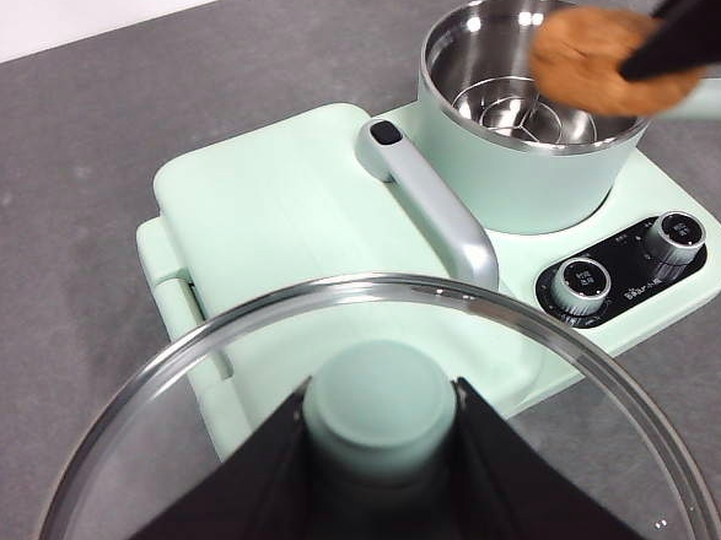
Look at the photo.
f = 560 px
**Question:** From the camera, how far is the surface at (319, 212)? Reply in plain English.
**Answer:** Relative to the camera, the surface at (319, 212) sits at a depth of 367 millimeters.

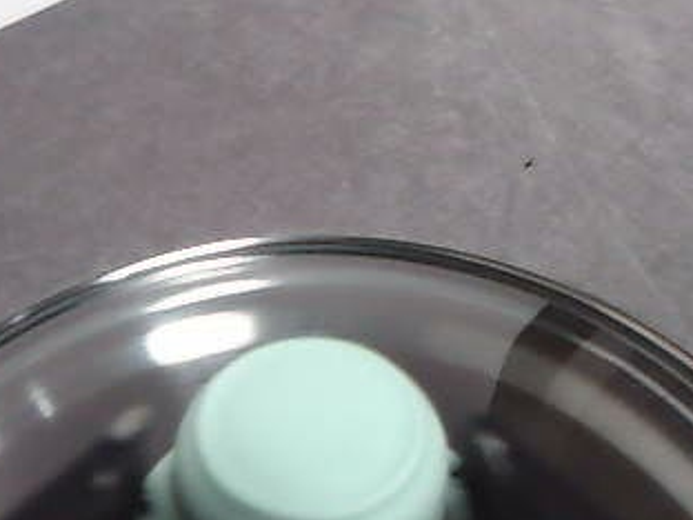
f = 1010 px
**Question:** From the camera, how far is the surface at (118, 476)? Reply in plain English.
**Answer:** Relative to the camera, the surface at (118, 476) sits at a depth of 105 millimeters.

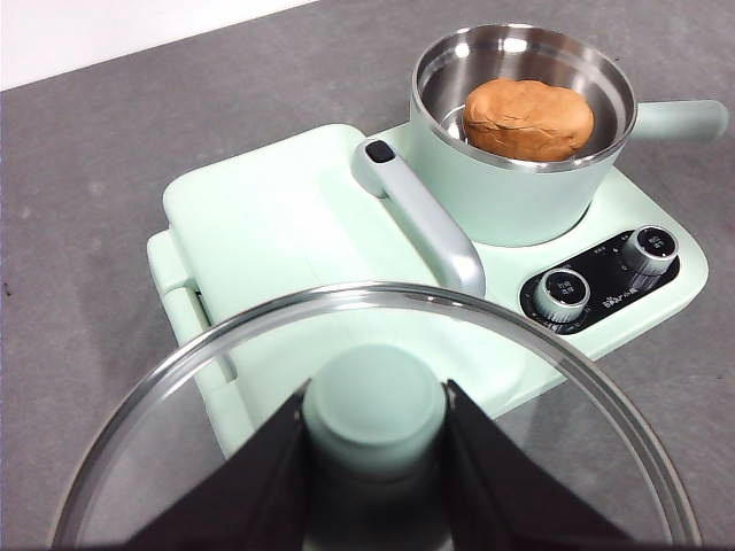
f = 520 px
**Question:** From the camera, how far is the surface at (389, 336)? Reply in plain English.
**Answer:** Relative to the camera, the surface at (389, 336) sits at a depth of 192 millimeters.

